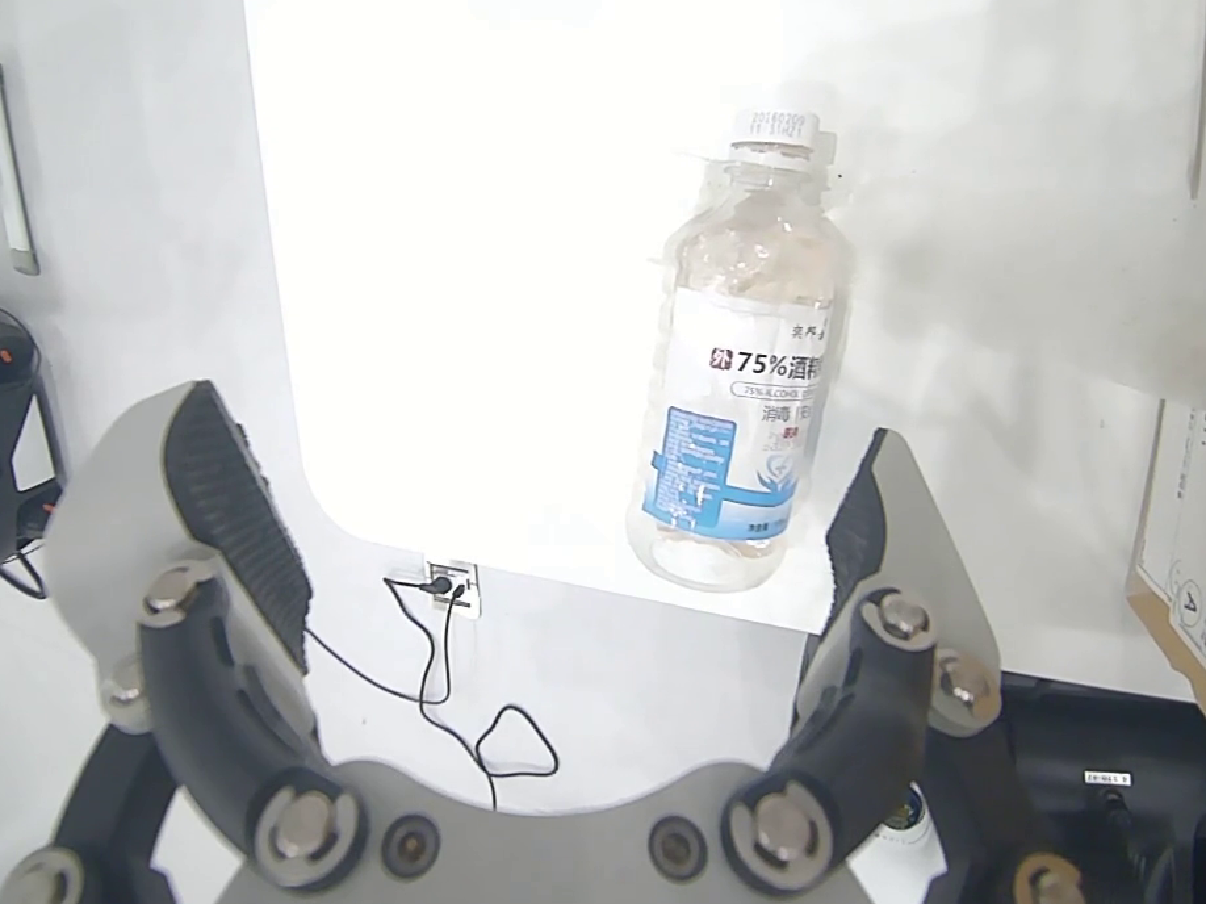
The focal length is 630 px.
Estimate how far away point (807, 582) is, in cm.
29.0
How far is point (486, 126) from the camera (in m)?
0.30
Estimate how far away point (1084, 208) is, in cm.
21.4
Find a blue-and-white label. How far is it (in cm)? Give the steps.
Location: (745, 367)
Edges: (717, 538), (752, 304)
Apparent size = √((752 − 717)² + (538 − 304)²) = 237 px
True size ≈ 8.7 cm
Distance = focal length × true size ÷ apparent size = 630 × 8.7 ÷ 237 = 23.1 cm
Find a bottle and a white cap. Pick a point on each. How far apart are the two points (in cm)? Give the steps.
Bottle: pixel (757, 266), depth ≈ 21.2 cm
White cap: pixel (774, 130), depth ≈ 21.2 cm
Gap across the image ≈ 4.7 cm
Depth gap = 21.2 − 21.2 = 0.0 cm
Total distance = √(gap across the image² + depth gap²) = √(4.7² + 0.0²) = 4.7 cm
